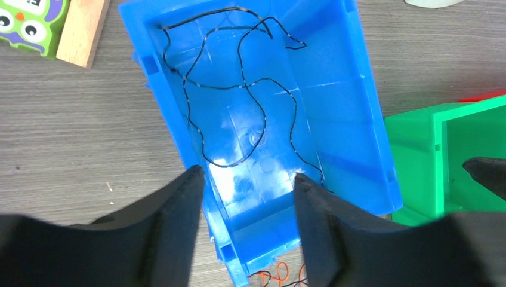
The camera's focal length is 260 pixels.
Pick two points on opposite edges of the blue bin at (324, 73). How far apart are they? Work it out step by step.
Actual span: about 14.8 cm
Edge pixels: (177, 147), (369, 66)
Span in pixels = sqrt((369 - 177)^2 + (147 - 66)^2) = 208 px
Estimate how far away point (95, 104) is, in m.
0.25
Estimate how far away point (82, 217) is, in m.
0.26
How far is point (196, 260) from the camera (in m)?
0.29
